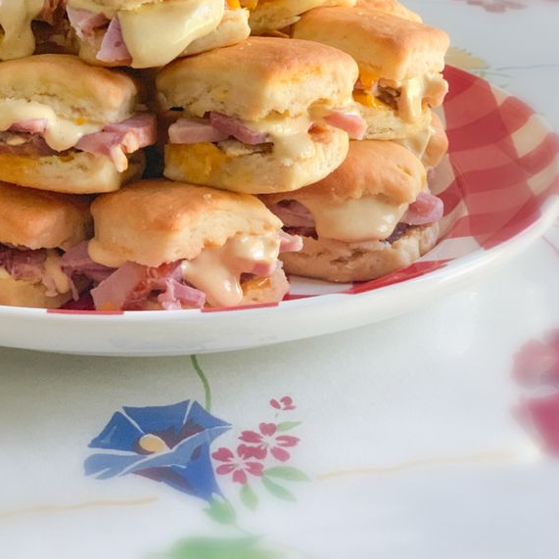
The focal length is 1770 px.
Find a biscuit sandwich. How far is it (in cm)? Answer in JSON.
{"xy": [181, 249], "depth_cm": 55.7}
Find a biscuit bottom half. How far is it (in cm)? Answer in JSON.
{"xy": [254, 163], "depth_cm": 59.8}
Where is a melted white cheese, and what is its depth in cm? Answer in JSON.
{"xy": [37, 112], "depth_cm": 58.8}
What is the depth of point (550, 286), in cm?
60.3
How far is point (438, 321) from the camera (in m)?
0.58
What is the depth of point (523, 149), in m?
0.67
